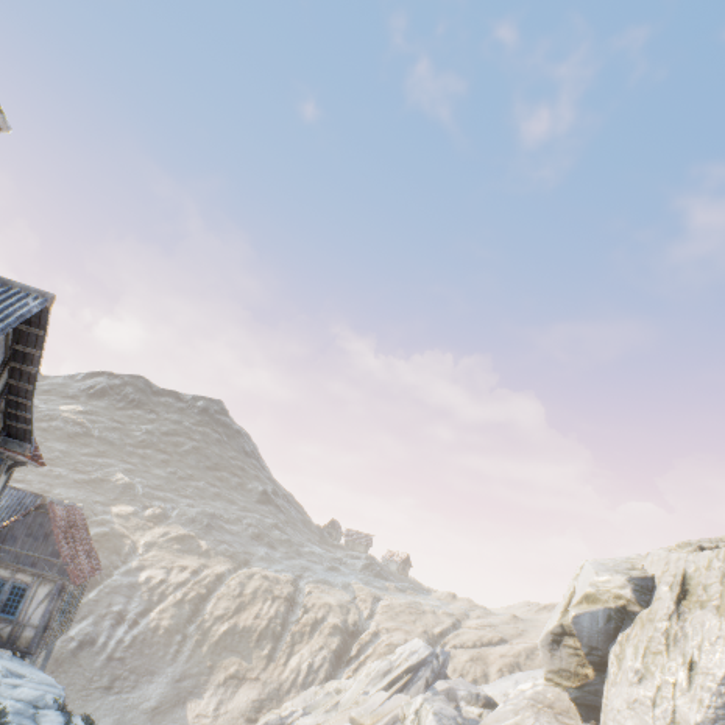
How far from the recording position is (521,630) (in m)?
60.7

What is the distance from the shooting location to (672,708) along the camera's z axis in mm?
21569

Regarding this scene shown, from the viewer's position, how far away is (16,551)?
19.5 metres

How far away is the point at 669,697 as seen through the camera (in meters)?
22.0

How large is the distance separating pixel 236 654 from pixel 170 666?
642 cm

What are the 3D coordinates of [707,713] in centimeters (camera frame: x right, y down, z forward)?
(1382, 1428, 2024)

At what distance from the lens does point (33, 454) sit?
47.7 feet

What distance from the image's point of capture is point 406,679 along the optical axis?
37.0 meters

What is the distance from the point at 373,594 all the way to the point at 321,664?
74.6ft

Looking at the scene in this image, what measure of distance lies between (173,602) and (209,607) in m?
3.98

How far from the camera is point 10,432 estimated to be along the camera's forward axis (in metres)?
11.0

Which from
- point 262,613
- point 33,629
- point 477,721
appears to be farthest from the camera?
point 262,613

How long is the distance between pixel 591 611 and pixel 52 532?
29153 millimetres

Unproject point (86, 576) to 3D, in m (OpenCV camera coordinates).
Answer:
(-13.10, 10.16, 21.91)

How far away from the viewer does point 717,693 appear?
20.4 metres

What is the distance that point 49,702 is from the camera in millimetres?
14030

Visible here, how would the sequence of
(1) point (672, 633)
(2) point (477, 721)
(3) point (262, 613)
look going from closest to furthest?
(1) point (672, 633)
(2) point (477, 721)
(3) point (262, 613)

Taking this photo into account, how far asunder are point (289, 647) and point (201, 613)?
10320 millimetres

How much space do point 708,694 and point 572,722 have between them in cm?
1021

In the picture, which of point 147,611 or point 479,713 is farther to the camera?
point 147,611

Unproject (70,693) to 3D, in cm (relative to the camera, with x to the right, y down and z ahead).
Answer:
(-2220, 2517, 3441)

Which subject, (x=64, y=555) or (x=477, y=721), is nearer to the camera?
(x=64, y=555)

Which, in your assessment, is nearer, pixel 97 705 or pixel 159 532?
pixel 97 705
